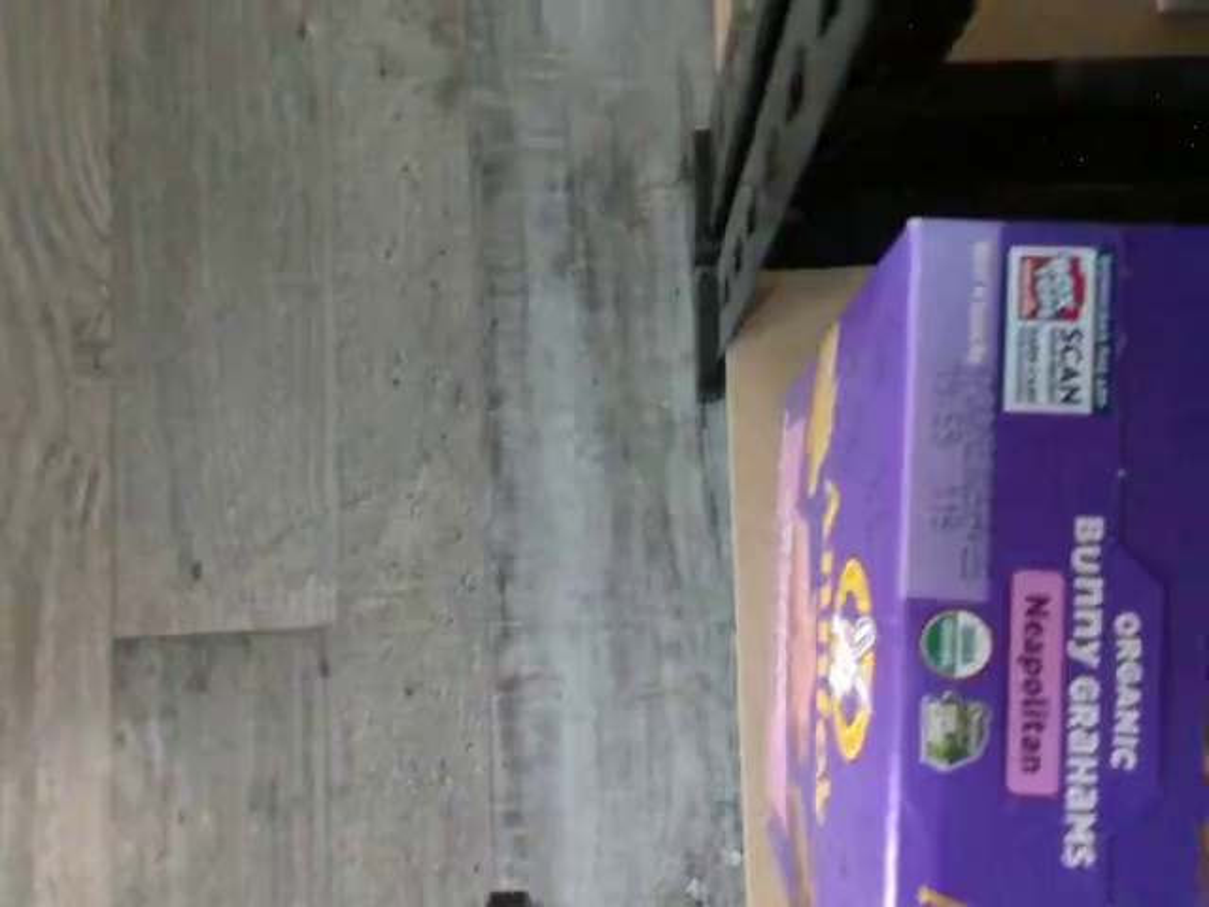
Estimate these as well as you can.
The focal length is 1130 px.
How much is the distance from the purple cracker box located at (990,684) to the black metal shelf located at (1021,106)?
20.7 cm
